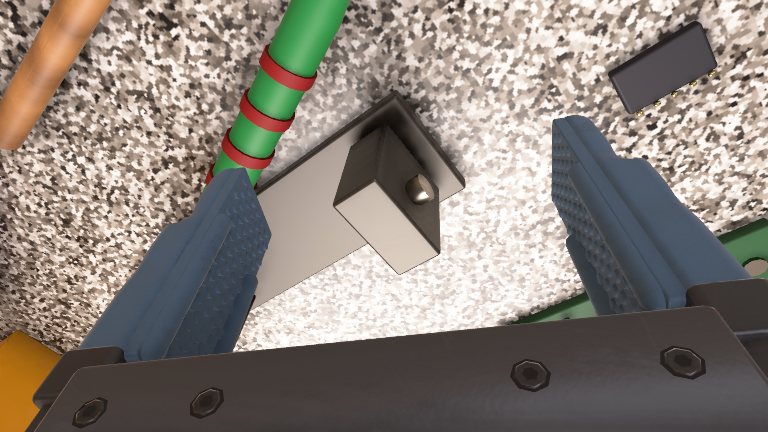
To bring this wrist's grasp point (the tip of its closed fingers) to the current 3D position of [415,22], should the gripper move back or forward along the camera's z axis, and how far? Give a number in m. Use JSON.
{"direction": "forward", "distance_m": 0.118}

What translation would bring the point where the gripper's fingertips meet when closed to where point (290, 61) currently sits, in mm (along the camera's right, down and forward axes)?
(-54, -71, 97)

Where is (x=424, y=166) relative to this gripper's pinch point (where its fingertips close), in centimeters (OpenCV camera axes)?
(2.2, -2.1, 15.7)

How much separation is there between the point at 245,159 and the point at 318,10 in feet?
0.322

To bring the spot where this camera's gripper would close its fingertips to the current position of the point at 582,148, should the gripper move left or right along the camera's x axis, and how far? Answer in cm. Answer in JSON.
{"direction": "right", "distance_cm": 4.6}

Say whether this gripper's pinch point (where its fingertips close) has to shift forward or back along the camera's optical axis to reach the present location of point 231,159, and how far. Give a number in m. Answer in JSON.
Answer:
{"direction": "forward", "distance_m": 0.133}

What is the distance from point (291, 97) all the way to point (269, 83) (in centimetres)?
1.4

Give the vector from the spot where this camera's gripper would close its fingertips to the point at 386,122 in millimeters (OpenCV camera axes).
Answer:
(-3, -47, 141)

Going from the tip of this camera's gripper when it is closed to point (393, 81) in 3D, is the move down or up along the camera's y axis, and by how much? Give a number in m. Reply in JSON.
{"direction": "up", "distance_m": 0.072}

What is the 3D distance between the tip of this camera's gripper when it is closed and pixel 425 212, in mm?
121

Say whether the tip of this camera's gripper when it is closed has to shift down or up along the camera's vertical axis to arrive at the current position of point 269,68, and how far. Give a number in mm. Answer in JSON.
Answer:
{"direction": "up", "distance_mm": 68}

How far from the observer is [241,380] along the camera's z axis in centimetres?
6.7

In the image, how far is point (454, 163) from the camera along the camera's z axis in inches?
12.61

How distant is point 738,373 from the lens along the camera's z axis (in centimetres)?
5.4

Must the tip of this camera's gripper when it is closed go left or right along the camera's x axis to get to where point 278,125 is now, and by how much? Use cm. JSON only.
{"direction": "left", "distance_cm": 6.6}

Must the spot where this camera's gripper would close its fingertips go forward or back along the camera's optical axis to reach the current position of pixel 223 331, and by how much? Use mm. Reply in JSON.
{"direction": "back", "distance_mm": 30}

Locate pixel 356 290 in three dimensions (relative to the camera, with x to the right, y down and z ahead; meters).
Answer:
(-0.023, 0.062, 0.395)

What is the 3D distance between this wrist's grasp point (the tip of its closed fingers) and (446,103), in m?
0.159

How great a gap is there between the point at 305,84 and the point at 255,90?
2.9 centimetres

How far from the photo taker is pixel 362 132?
0.300 metres
